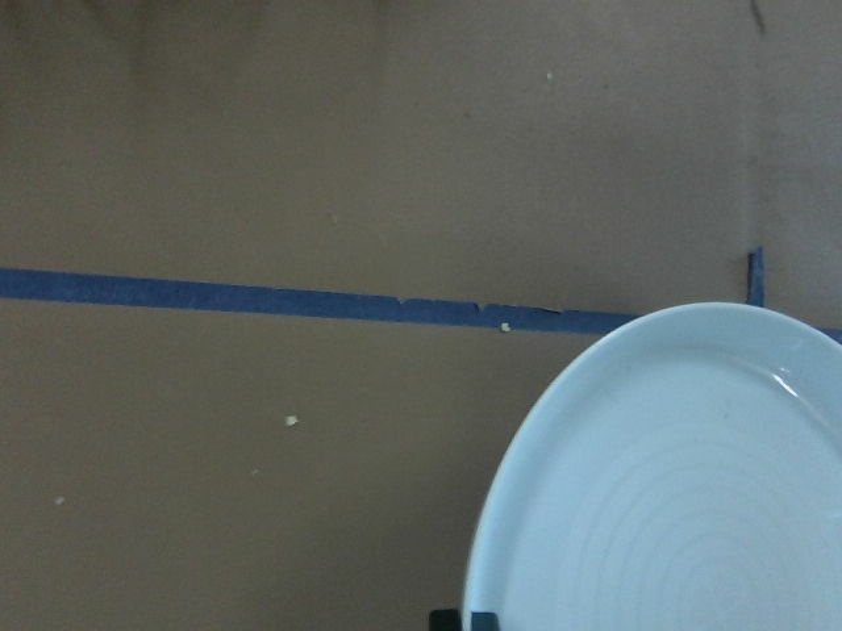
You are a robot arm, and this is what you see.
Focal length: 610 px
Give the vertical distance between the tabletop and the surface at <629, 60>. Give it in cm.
0.0 cm
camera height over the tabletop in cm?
22.7 cm
